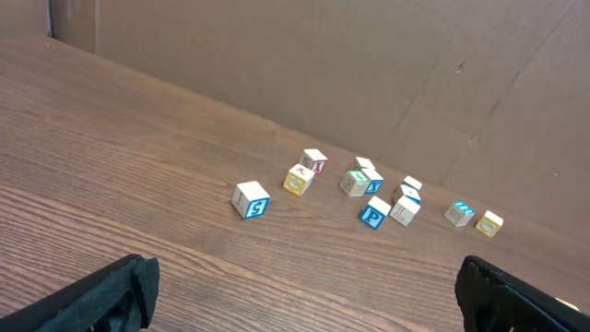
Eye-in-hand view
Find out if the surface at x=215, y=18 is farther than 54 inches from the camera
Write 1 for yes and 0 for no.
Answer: 0
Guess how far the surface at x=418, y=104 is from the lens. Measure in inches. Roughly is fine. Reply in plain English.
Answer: I'd say 23 inches.
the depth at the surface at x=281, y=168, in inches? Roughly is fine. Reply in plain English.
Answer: I'd estimate 19 inches.
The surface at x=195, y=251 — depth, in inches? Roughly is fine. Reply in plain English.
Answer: Roughly 11 inches from the viewpoint.
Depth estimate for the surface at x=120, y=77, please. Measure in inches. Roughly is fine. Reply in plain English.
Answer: Somewhere near 22 inches.
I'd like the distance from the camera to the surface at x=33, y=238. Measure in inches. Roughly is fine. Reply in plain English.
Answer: Maybe 10 inches.
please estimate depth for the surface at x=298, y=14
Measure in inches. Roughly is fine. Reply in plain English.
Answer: 21 inches, roughly.
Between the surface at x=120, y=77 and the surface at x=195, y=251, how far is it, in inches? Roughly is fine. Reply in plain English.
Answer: 17 inches
